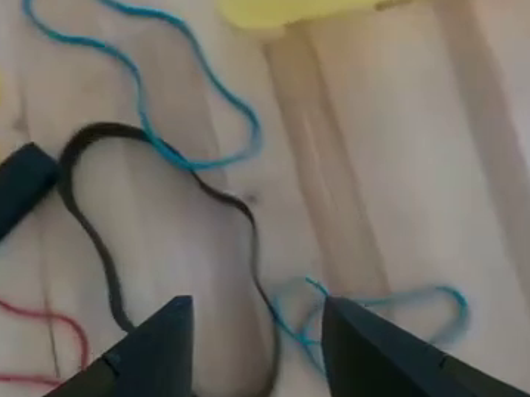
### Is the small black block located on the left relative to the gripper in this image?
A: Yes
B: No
A

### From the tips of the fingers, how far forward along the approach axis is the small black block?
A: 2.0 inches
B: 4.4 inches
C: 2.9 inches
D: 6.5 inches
B

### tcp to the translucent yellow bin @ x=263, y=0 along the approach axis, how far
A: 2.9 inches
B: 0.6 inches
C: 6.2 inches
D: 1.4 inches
C

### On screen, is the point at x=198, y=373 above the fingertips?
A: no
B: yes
A

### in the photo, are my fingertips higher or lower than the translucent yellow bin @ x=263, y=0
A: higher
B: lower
B

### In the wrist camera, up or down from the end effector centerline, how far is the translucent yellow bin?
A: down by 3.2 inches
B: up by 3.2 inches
B

